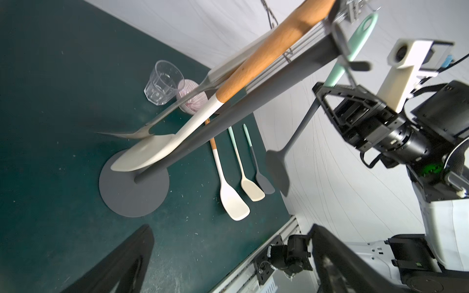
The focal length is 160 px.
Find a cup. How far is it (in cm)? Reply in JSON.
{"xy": [165, 84], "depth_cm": 41.2}
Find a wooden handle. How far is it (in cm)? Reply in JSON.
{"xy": [311, 11], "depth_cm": 11.4}
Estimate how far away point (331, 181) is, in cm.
73.1
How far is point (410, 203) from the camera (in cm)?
57.9
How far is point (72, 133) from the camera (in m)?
0.303
